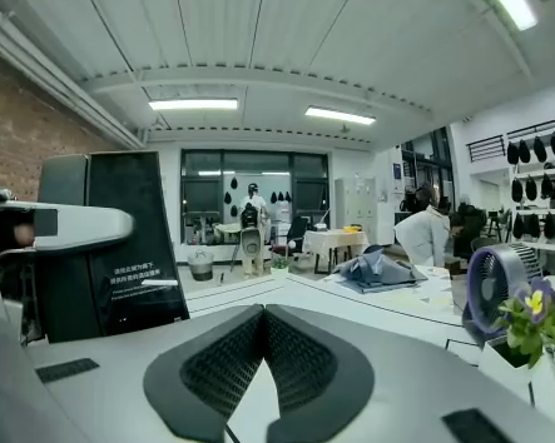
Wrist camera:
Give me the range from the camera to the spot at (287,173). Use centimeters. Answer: It's about 443.3 cm away.
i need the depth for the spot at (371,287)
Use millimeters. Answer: Somewhere near 862 mm.
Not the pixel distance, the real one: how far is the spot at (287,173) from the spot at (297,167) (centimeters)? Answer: Around 28.9 cm, point to point.
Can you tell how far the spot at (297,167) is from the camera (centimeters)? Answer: Roughly 442.8 cm.
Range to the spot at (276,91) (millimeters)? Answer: Roughly 2512 mm from the viewpoint.
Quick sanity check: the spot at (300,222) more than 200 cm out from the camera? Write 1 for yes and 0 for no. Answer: 1
